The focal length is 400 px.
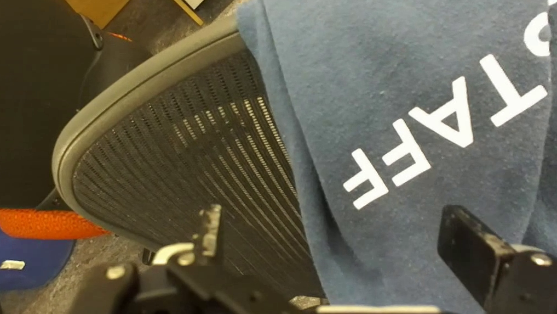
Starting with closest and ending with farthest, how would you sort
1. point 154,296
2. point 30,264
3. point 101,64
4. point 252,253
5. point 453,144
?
point 154,296
point 453,144
point 252,253
point 101,64
point 30,264

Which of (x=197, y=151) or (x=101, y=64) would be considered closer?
(x=197, y=151)

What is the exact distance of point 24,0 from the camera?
2.187 ft

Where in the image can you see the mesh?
(174, 160)

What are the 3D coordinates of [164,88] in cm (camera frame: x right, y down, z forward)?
(-8.0, -4.8, 27.6)

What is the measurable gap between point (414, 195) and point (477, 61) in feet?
0.202

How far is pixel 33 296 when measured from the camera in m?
1.564

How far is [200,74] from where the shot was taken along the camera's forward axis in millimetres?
267

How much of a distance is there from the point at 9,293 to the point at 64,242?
1.328 feet

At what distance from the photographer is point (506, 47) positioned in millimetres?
162

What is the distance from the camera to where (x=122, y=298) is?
9.5cm

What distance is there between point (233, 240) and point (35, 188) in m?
0.495

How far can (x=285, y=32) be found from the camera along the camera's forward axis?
7.98 inches

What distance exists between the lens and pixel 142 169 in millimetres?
331

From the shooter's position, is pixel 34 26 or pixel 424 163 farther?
pixel 34 26

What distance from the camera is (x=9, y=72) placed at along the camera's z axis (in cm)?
62.6

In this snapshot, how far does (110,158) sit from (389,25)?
243mm

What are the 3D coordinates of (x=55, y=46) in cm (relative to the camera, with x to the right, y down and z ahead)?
(-41.3, -20.4, 72.3)
